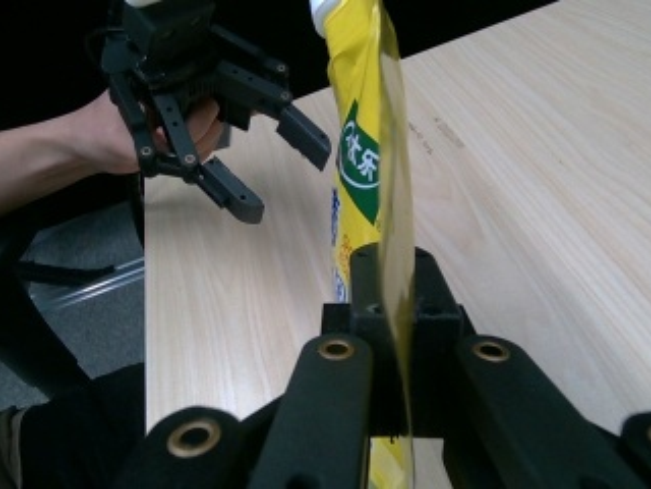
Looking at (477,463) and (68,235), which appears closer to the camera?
(477,463)

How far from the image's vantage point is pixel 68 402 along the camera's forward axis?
41.3cm

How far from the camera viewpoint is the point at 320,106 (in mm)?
470

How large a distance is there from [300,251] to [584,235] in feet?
0.666

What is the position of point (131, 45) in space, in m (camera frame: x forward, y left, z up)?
(0.254, 0.110, 0.113)

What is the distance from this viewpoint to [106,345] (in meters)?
1.203

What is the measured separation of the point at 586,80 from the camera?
0.387 metres

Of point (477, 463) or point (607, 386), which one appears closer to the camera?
point (477, 463)

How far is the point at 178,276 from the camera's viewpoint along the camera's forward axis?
0.363 meters

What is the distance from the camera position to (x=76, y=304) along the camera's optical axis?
1.322 metres

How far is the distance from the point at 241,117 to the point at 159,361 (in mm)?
182

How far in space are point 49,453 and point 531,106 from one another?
0.508 m

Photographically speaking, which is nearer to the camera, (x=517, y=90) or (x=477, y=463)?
(x=477, y=463)

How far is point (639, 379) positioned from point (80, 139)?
1.288 feet

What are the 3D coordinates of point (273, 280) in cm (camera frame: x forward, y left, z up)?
(33.5, 3.9, -2.7)

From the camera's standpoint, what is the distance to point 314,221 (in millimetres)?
363

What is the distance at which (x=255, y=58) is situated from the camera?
11.31 inches
